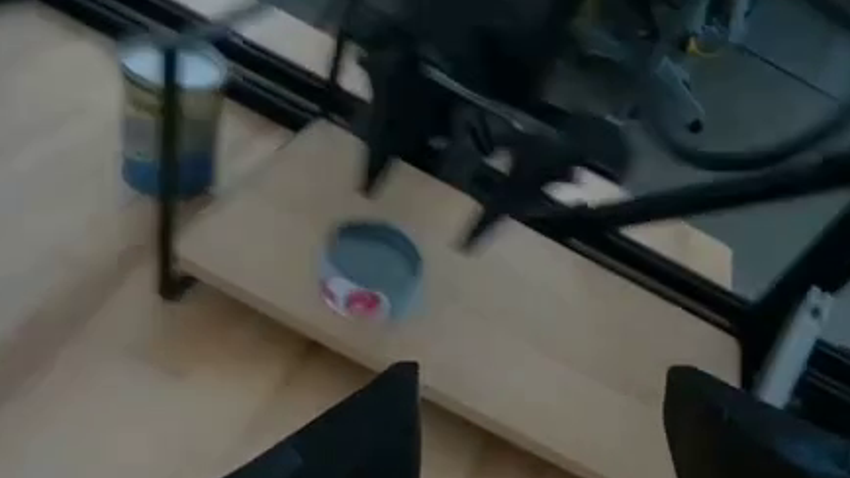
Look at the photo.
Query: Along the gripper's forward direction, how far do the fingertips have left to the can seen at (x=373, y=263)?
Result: 27.8 centimeters.
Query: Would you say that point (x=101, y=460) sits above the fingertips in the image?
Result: No.
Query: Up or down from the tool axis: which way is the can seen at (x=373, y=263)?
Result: Down.
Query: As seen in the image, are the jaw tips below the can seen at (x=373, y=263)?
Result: Yes.
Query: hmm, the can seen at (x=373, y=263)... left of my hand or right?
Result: Left.
